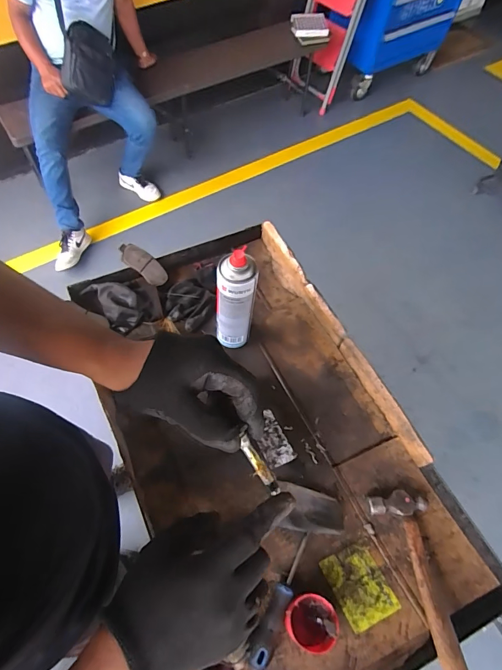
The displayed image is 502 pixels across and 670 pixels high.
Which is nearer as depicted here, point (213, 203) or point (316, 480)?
point (316, 480)

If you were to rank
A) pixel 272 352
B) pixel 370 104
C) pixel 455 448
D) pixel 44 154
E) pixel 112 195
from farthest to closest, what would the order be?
pixel 370 104
pixel 112 195
pixel 44 154
pixel 455 448
pixel 272 352

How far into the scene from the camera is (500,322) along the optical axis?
1842mm

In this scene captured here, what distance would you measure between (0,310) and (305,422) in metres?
0.50

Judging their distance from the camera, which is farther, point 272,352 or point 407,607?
point 272,352

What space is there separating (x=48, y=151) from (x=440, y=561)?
1945 millimetres

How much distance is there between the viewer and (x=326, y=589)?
53.0cm

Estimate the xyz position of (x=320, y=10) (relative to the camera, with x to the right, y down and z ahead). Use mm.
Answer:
(341, -1651, 2093)

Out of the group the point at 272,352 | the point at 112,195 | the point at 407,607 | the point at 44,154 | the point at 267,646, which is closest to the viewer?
the point at 267,646

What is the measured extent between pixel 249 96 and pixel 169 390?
263.2cm

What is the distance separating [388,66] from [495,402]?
2.03m

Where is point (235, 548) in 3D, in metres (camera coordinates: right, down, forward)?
(-0.012, 0.165, 0.268)

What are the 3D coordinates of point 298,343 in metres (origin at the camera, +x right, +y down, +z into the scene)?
(0.089, 0.021, 0.729)

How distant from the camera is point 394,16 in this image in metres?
2.18

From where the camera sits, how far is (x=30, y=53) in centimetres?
158.8

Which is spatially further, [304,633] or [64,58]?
[64,58]

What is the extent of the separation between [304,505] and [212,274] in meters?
0.48

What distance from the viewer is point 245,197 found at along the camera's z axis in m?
2.19

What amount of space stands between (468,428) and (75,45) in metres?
2.18

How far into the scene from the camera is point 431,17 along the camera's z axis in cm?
221.9

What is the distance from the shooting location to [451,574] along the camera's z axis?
0.55m

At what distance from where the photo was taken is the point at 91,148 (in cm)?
209.1

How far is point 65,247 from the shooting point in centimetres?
172.4
